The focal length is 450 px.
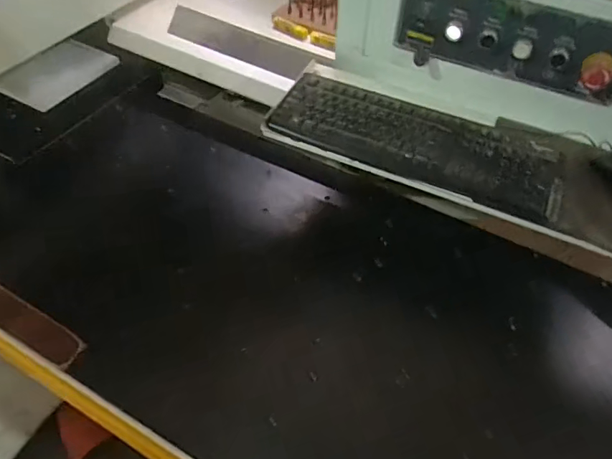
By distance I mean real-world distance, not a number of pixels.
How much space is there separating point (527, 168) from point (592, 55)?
195 millimetres

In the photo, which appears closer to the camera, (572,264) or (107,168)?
(572,264)

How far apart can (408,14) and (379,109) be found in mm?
165

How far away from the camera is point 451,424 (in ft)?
2.149

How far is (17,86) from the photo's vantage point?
1059 millimetres

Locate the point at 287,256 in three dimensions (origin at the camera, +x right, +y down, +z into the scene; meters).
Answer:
(-0.035, 0.052, 0.872)

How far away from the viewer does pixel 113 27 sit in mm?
1040

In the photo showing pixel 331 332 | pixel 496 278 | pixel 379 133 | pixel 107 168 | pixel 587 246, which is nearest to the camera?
pixel 587 246

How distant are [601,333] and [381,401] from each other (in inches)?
16.33

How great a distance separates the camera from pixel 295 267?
85.8cm

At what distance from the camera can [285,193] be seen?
918 mm

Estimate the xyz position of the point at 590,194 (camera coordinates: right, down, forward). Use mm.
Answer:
(429, -53, 659)

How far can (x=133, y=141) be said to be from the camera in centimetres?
102.7

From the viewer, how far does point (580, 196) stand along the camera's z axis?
26.35 inches

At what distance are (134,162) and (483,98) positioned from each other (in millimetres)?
727

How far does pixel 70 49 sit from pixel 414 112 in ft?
2.931

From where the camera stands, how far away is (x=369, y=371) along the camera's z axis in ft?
2.394

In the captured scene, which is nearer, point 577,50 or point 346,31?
point 577,50

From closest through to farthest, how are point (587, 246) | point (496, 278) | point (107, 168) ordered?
point (587, 246) < point (496, 278) < point (107, 168)

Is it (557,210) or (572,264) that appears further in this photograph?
(572,264)

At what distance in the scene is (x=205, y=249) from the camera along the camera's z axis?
3.043 ft

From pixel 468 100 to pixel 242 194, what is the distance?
47.0cm

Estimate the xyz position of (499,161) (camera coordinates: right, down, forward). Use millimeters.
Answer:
(292, -102, 664)
